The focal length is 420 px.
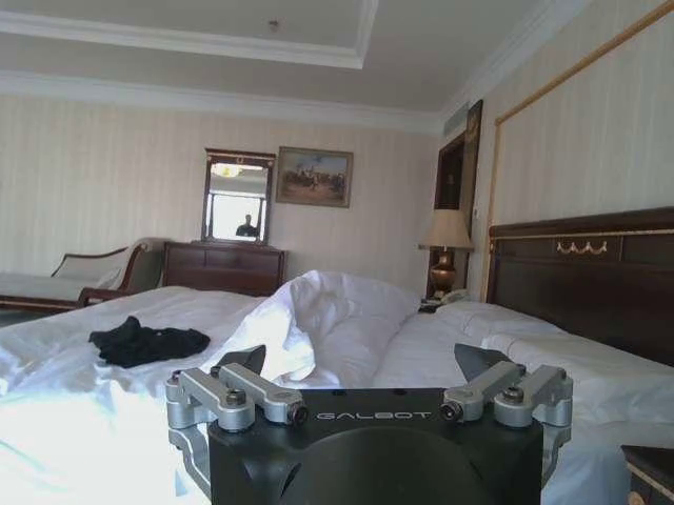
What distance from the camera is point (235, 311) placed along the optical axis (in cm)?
189.7

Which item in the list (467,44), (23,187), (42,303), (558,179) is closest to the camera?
(558,179)

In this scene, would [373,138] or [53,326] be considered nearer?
[53,326]

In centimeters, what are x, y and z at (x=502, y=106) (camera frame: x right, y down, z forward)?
(117.8, -108.9, 295.7)

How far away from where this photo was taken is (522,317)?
2081mm

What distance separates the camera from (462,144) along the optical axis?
12.390 feet

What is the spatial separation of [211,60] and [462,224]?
2541 mm

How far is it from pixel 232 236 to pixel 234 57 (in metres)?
1.749

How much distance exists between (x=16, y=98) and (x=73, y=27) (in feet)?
5.034

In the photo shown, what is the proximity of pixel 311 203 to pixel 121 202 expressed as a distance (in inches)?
78.36

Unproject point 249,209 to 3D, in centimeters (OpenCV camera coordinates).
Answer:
(-94.2, -51.7, 440.3)

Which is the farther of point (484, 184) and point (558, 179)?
point (484, 184)

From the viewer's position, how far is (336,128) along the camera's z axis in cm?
446.0

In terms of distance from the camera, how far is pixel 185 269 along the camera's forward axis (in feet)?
12.989

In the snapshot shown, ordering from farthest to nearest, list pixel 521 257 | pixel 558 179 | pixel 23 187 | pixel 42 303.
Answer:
1. pixel 23 187
2. pixel 42 303
3. pixel 521 257
4. pixel 558 179

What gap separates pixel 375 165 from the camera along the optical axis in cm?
449.6

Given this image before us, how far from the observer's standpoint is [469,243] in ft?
10.381

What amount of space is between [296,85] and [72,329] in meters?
3.308

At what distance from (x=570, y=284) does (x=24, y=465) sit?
6.758 ft

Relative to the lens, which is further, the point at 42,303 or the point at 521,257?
the point at 42,303

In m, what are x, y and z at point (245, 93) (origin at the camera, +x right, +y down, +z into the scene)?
(-0.954, -1.717, 4.289)

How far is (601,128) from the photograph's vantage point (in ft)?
6.131

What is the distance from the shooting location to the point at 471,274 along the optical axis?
3.279m
